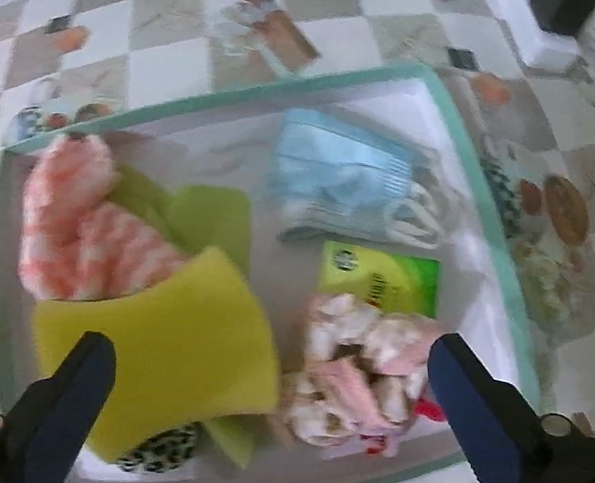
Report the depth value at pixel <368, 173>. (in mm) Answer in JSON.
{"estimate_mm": 237}
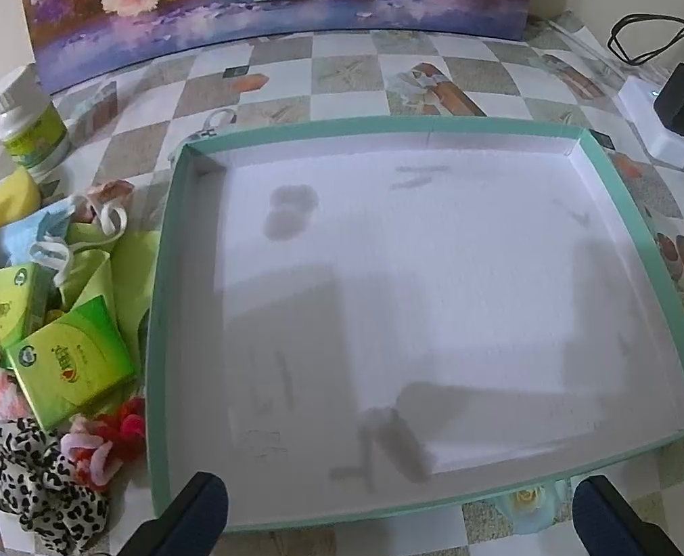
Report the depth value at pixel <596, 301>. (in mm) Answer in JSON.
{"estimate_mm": 223}
